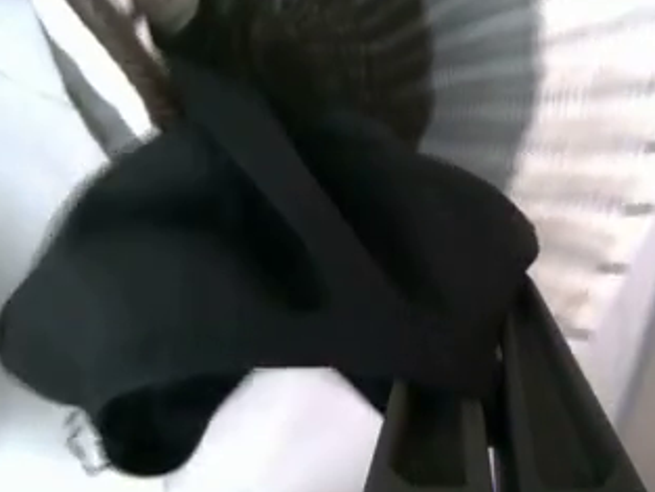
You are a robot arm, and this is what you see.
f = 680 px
- Quick sanity check: pixel (574,101) more than 0.6 m out from the camera?
Options: Yes | No
- No
- If I'm looking through this camera, how far away is pixel (532,107)?
Options: 0.263 m | 0.508 m | 0.981 m
- 0.508 m
- From pixel (528,15), how far is pixel (532,107)?
Options: 0.068 m | 0.110 m | 0.178 m
- 0.068 m
- how far pixel (595,166) from pixel (547,74)
Options: 0.057 m | 0.097 m
- 0.097 m
- Give an estimate of the distance between pixel (574,101) and pixel (68,488).
Options: 2.623 m | 0.616 m | 1.271 m
- 0.616 m
- From the camera, how far is pixel (547,74)?
Options: 0.058 m | 0.496 m | 0.243 m | 0.119 m
- 0.496 m
- Camera-wise, pixel (327,24) or pixel (528,15), which is closer?
Options: pixel (528,15) | pixel (327,24)
- pixel (528,15)
